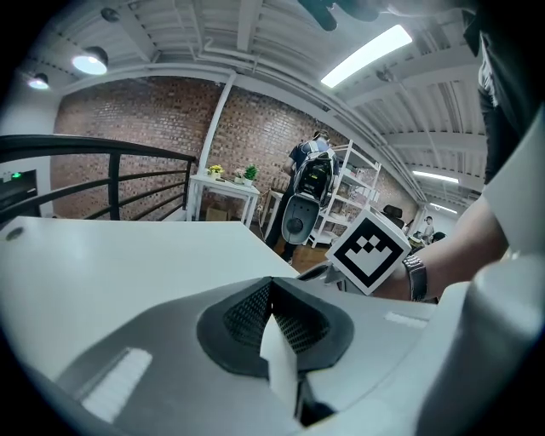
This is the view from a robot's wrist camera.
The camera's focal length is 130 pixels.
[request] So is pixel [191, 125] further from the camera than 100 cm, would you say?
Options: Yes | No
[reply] Yes
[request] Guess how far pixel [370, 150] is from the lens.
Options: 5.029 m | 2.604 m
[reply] 2.604 m
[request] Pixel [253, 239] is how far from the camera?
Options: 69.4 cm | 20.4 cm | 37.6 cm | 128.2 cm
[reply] 37.6 cm
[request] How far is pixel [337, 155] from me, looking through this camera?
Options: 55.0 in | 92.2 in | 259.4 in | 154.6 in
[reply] 92.2 in
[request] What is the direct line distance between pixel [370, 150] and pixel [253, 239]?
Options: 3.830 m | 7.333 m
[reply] 3.830 m
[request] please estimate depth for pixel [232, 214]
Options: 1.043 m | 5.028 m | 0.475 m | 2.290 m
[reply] 2.290 m
